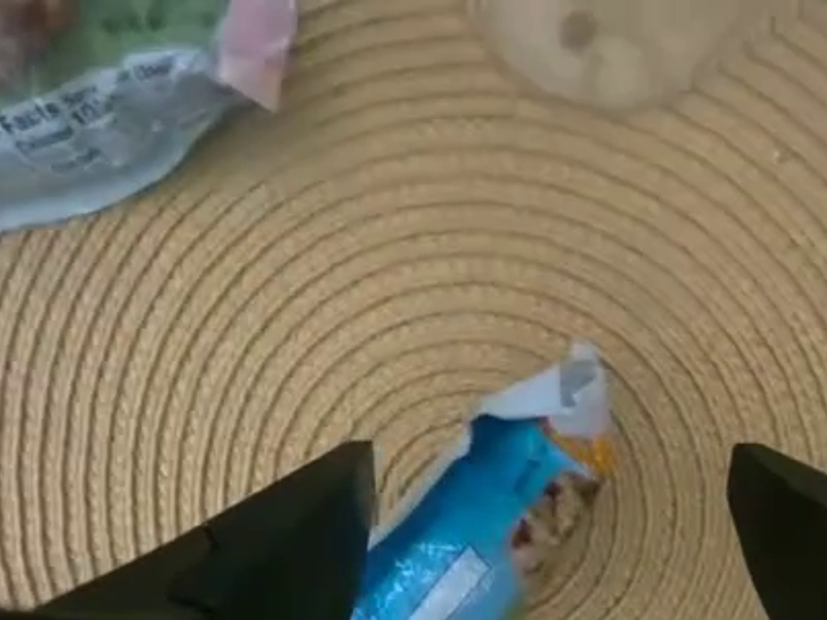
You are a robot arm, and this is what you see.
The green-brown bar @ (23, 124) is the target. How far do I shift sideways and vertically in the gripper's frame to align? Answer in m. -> Left by 0.093 m, up by 0.055 m.
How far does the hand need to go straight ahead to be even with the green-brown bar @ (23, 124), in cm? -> 2.8 cm.
